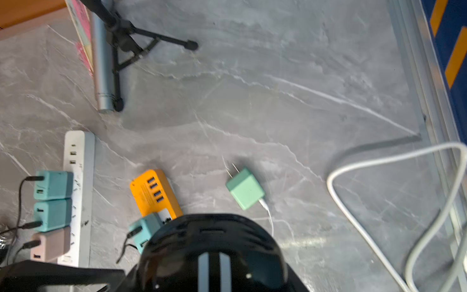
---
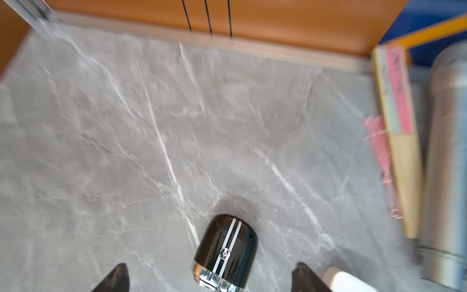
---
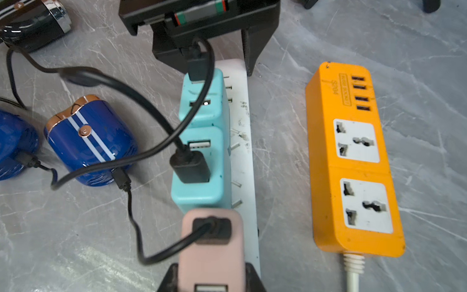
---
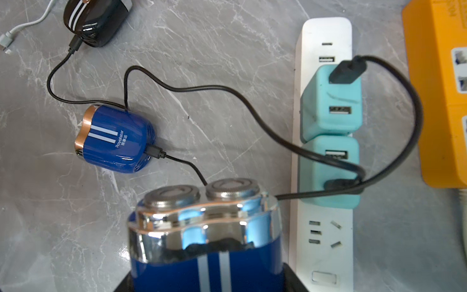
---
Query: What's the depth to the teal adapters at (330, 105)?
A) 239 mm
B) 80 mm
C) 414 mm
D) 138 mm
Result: D
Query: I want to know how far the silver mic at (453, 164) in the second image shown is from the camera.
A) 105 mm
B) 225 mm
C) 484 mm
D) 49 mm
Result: B
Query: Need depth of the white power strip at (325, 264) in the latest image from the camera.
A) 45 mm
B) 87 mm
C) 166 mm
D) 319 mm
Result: C
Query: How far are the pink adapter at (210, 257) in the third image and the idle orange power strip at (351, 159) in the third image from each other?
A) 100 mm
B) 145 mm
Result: B
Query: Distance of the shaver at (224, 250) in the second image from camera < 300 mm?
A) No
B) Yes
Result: B
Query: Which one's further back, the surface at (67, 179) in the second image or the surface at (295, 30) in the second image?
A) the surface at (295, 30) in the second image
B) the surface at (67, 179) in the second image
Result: A
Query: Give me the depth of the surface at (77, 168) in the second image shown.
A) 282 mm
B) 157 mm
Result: A
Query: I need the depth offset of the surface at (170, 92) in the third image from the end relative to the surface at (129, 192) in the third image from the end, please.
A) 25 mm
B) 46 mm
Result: B
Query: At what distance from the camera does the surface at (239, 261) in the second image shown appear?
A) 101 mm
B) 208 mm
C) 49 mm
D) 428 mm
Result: B
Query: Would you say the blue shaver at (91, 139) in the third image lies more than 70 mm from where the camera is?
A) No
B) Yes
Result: B
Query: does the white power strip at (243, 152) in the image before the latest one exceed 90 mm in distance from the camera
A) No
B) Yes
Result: B
